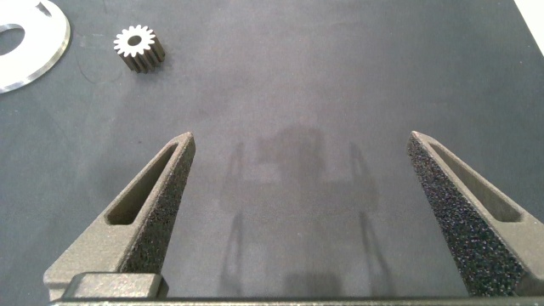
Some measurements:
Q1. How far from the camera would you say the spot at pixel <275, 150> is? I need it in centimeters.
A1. 25.4 cm.

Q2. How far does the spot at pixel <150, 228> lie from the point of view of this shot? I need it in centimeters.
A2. 8.0 cm.

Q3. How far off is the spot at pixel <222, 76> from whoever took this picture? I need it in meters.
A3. 0.288 m.

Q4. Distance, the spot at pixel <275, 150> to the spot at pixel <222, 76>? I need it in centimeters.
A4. 10.2 cm.

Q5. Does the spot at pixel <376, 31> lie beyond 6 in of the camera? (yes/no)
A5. Yes.

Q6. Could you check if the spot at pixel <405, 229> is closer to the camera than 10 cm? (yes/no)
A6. No.

